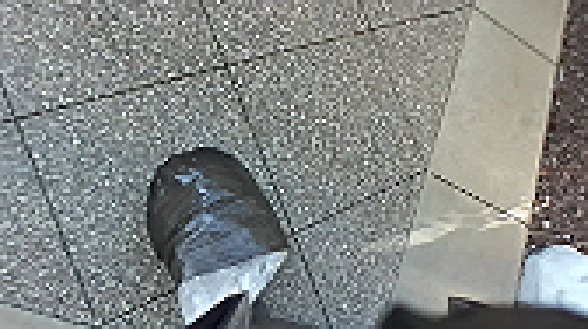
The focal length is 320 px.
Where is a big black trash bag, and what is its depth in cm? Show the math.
Position in the image: (211, 225)
Edges: (162, 258), (271, 211)
Size in the image = √((271 − 162)² + (258 − 211)²) = 119 px
True size ≈ 24.9 cm
Distance from the camera = focal length × true size / size in the image = 320 × 24.9 / 119 = 67.0 cm
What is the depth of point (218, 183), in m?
0.704
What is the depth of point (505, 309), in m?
0.185
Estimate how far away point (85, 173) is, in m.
0.839
